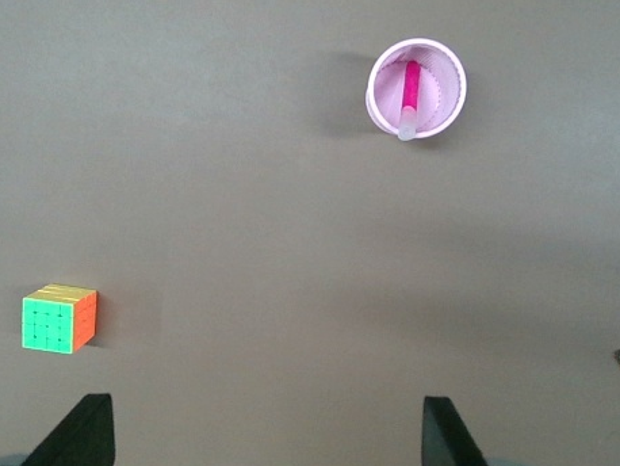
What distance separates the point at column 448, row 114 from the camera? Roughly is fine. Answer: 497 millimeters
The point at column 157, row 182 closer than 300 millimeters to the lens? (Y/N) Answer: N
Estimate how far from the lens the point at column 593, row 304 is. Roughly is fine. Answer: 610 millimeters
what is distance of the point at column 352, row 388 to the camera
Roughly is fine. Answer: 640 millimeters
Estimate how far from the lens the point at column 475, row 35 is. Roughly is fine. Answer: 564 millimeters
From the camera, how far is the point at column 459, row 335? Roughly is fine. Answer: 623 millimeters
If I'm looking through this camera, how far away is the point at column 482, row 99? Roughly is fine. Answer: 575 millimeters
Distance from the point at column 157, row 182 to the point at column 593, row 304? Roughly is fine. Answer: 525 millimeters
